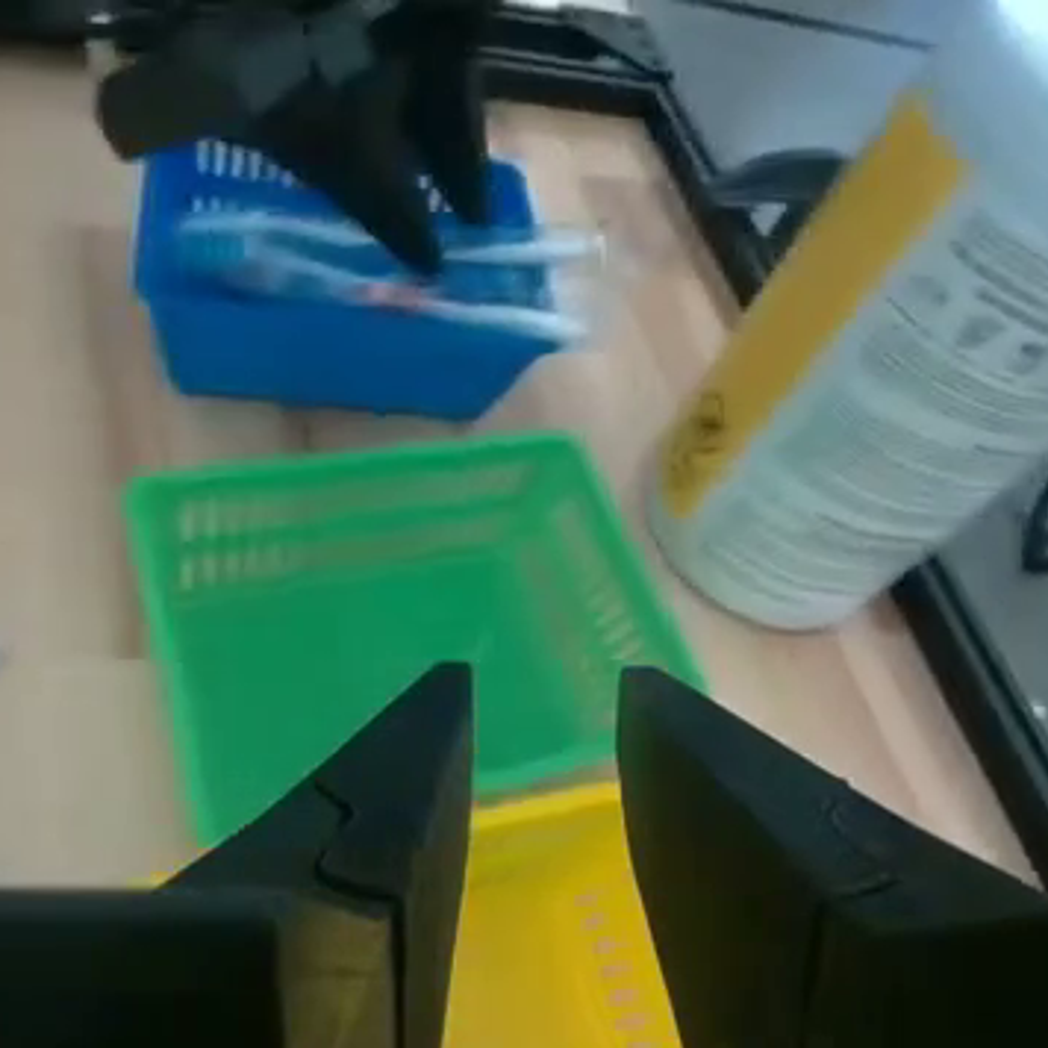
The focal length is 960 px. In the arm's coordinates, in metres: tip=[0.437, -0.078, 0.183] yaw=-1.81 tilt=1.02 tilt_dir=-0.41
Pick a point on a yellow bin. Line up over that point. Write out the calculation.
Yellow bin: pixel (560, 999)
Going straight down, the gripper lands at: (318, 1010)
Error right in the picture: about 0.069 m
Error up in the picture: about 0.007 m
Picture right, in the arm's axes = (cos(yaw), sin(yaw)) = (cos(-1.81), sin(-1.81)) = (-0.237, -0.972)
Picture up, in the arm's axes = (-sin(yaw), cos(yaw)) = (0.972, -0.237)
Move = error right * picture right + error up * picture up = 0.069 * (-0.237, -0.972) + 0.007 * (0.972, -0.237) = (-0.010, -0.069) m
New position = tip + move = (0.437, -0.078) + (-0.010, -0.069) = (0.427, -0.147) m
Length of the move = sqrt((-0.010)^2 + (-0.069)^2) = 0.070 m
Lined up to begin with (within 0.02 m)? 0.070 >= 0.02, so no
